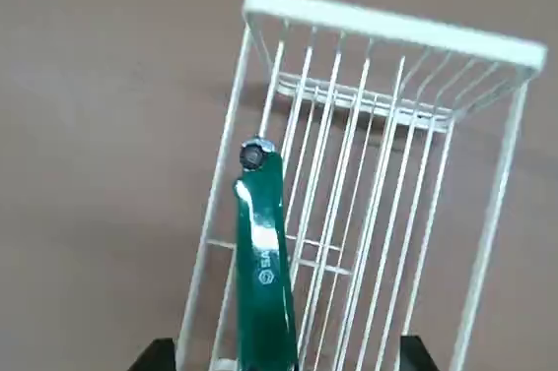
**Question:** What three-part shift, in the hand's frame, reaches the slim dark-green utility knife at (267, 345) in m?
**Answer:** left: 0.017; down: 0.034; forward: 0.062

